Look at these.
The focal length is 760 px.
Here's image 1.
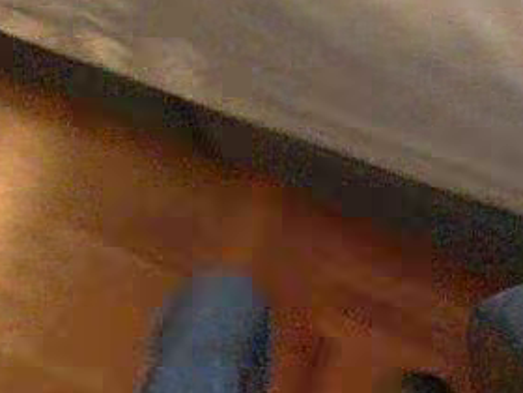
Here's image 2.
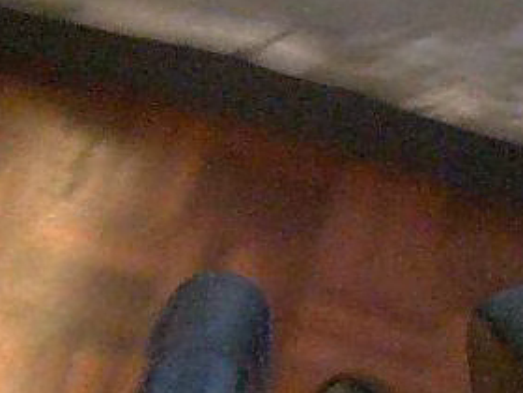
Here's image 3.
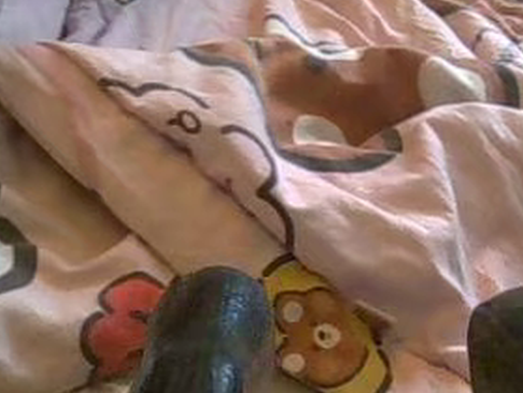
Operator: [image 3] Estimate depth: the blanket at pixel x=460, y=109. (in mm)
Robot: Looks like 413 millimetres.
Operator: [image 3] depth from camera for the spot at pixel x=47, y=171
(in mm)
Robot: Its depth is about 364 millimetres.
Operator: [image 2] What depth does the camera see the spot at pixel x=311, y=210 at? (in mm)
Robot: The depth is 672 millimetres.
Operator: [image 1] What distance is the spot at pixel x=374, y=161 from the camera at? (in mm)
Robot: Its depth is about 425 millimetres.
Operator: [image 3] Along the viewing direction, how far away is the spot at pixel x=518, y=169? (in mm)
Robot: 402 millimetres.
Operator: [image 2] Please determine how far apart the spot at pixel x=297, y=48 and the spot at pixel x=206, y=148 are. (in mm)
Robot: Roughly 258 millimetres in a straight line.
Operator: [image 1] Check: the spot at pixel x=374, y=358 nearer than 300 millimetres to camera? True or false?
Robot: False.
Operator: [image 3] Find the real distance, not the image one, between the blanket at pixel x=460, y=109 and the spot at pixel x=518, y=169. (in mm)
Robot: Best guess: 46 millimetres.
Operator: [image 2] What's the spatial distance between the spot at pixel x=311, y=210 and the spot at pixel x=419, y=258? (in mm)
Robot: 106 millimetres
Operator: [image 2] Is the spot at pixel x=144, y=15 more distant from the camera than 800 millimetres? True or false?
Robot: False.
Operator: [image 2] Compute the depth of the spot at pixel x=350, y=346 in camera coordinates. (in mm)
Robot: The spot at pixel x=350, y=346 sits about 653 millimetres away.
